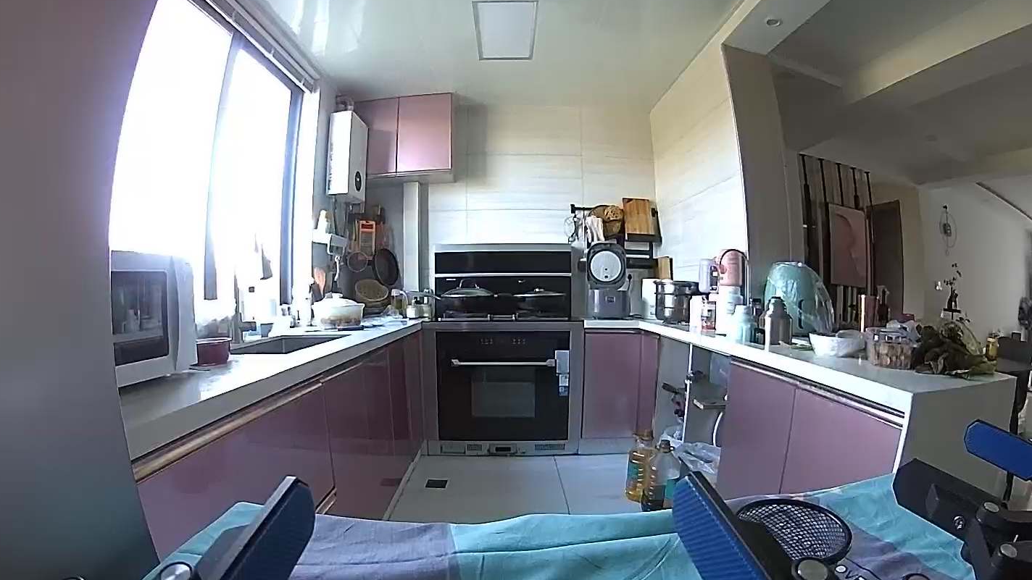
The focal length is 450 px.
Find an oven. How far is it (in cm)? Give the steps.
Pixel: (501, 389)
Edges: (425, 387), (581, 387)
Apparent size = 581 − 425 = 156 px
Physical size ≈ 87.1 cm
Depth = focal length × physical size ÷ apparent size = 450 × 87.1 ÷ 156 = 251.2 cm
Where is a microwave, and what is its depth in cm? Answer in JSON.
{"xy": [151, 288], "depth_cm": 65.2}
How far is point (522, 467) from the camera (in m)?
2.363
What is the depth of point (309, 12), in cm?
146.1
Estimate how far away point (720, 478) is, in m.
1.426
